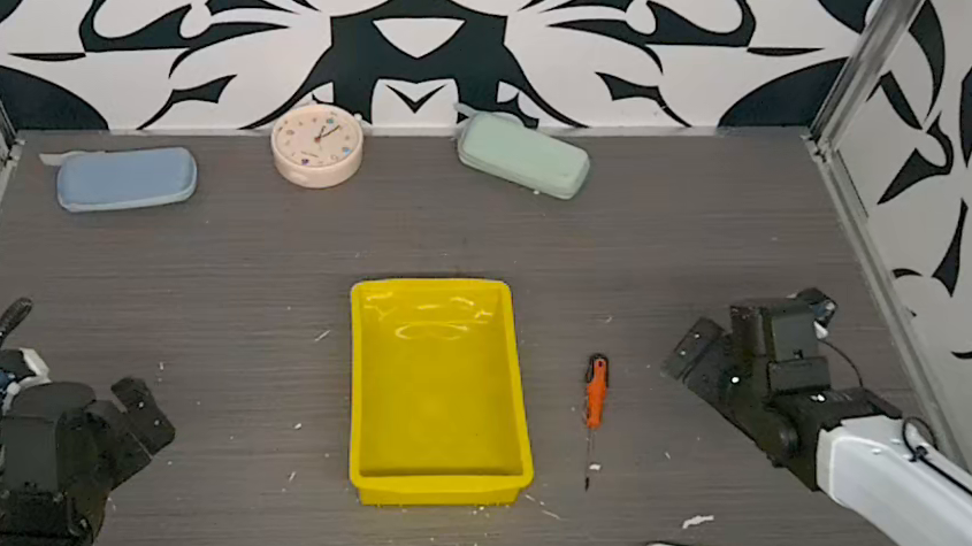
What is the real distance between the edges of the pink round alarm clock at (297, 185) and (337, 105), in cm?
13.5
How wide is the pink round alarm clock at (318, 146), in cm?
12.9
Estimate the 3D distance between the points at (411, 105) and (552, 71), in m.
0.203
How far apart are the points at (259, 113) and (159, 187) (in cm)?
20.2
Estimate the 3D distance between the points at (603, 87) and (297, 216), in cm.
46.7
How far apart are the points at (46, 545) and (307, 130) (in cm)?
74.1
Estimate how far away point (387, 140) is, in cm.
124.3
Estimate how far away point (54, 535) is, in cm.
57.8
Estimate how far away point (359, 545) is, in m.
0.870
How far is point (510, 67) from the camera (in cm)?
119.7
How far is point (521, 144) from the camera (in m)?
1.201
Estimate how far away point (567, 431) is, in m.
0.948
